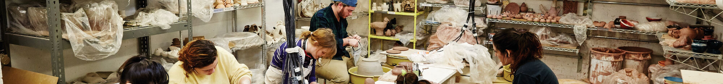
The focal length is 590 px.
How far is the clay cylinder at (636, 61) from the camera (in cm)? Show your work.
Edge pixels: (617, 49), (651, 49)
Actual span ≈ 30.3 cm
Span in pixels = 651 - 617 = 34 px
Distance from the camera = focal length * actual span / span in pixels = 590 * 30.3 / 34 = 525.8 cm
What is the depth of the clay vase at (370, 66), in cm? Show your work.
Edge pixels: (357, 71), (384, 73)
Actual span ≈ 17.8 cm
Span in pixels = sqrt((384 - 357)^2 + (73 - 71)^2) = 27 px
Distance from the camera = focal length * actual span / span in pixels = 590 * 17.8 / 27 = 389.0 cm
